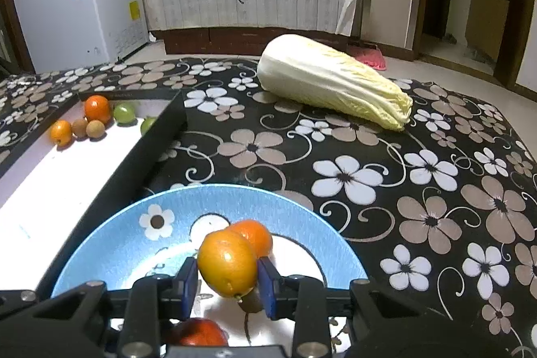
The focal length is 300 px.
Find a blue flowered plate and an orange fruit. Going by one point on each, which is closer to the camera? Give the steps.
Blue flowered plate: at (150, 236), depth ≈ 22.9 cm
Orange fruit: at (226, 256), depth ≈ 13.3 cm
Depths: 13.3 < 22.9
Closer to the camera: orange fruit
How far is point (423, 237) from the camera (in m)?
0.22
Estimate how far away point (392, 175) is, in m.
0.28
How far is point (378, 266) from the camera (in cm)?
20.9
